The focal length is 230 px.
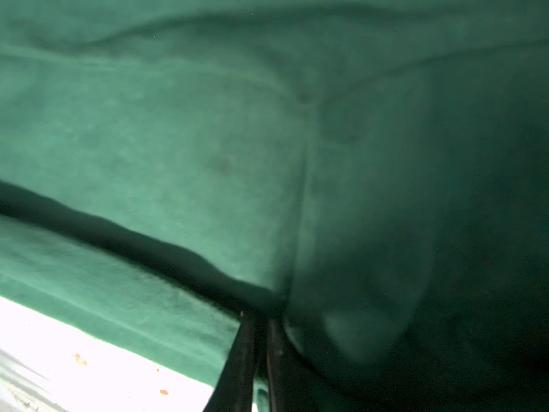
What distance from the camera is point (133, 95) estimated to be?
0.072 meters

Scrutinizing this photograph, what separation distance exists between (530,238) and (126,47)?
129 mm

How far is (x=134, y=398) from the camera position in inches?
7.60

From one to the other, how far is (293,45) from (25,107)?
101mm

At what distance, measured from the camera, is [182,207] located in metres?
0.085

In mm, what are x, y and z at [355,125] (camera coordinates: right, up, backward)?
(23, 21, -66)

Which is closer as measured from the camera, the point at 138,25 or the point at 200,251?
the point at 138,25

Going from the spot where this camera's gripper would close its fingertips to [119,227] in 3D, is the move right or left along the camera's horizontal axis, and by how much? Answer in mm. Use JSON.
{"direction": "left", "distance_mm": 60}

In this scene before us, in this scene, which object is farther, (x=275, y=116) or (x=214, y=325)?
(x=214, y=325)

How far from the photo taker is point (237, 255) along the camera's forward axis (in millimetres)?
90

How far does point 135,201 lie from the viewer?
0.088 metres

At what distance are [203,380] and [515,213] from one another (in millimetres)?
142

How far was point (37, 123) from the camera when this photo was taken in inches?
3.24

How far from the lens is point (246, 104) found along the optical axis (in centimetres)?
6.7

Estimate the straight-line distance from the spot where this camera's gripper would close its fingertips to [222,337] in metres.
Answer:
0.018

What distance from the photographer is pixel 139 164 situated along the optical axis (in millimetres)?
81

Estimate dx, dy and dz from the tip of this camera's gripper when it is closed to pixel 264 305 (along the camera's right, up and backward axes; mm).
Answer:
(1, 10, -1)

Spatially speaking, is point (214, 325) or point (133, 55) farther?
point (214, 325)

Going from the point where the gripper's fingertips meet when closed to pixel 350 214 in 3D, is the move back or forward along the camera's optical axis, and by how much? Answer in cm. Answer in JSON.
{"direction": "back", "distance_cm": 1.8}

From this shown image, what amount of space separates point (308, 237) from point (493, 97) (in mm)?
60

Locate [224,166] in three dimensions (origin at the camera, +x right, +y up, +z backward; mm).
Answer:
(-17, 13, -76)

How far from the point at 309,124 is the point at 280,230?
3.6 cm

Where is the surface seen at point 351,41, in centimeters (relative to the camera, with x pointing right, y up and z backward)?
(1.9, 3.9, -5.8)

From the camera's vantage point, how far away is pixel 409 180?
0.232ft

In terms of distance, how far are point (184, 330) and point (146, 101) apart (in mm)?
89
